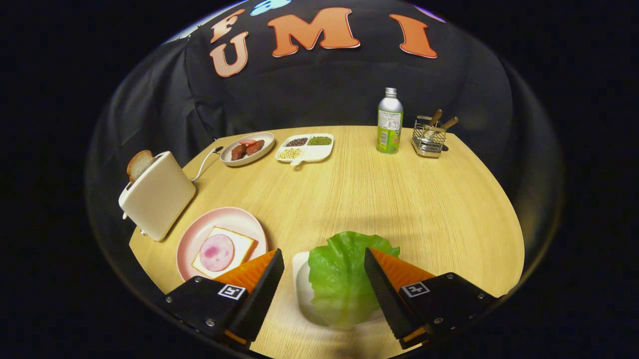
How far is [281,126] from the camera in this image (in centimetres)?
75.8

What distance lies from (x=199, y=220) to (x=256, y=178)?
0.19 metres

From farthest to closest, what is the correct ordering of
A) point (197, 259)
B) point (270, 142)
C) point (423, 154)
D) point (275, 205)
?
point (270, 142)
point (423, 154)
point (275, 205)
point (197, 259)

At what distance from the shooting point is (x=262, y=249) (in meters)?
0.22

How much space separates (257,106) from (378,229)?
0.82 metres

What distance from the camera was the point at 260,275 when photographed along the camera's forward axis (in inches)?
3.60

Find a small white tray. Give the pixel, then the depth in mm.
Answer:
(300, 283), 179 mm

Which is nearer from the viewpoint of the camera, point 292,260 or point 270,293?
point 270,293

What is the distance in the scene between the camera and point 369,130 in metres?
0.51

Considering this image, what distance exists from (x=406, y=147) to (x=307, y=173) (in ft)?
0.92

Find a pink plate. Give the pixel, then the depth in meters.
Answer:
(199,235), 0.248 meters

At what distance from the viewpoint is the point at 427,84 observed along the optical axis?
0.41 meters

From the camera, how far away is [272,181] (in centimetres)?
37.2

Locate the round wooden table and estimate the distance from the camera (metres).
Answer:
(399, 199), 0.281 metres

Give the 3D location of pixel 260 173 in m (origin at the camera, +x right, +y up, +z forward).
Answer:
(-0.165, 0.037, 0.404)

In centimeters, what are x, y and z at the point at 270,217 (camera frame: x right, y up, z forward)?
(-10.1, -6.7, 29.3)

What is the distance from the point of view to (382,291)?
82 millimetres

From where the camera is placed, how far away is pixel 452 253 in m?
0.18

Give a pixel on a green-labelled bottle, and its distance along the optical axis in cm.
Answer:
(389, 122), 33.3 cm

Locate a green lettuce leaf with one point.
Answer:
(342, 277)

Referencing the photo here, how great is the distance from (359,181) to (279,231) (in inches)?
7.59

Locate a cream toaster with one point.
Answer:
(159, 196)

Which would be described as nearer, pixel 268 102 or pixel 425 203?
pixel 425 203
